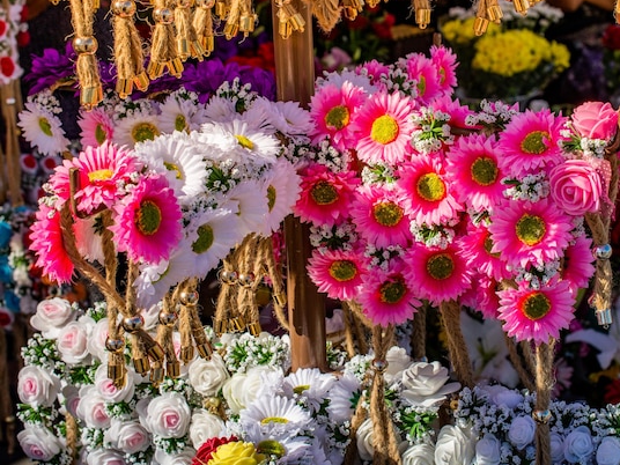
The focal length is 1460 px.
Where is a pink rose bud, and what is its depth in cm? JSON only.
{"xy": [576, 186], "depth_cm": 102.7}
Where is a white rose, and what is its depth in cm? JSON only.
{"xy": [427, 384], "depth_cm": 114.9}
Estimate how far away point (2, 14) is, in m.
1.68
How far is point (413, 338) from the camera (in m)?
1.27
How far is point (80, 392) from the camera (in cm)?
124.1
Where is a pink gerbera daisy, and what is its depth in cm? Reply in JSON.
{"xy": [148, 221], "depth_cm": 98.6}
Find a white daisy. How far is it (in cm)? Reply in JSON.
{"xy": [176, 163], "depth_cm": 104.5}
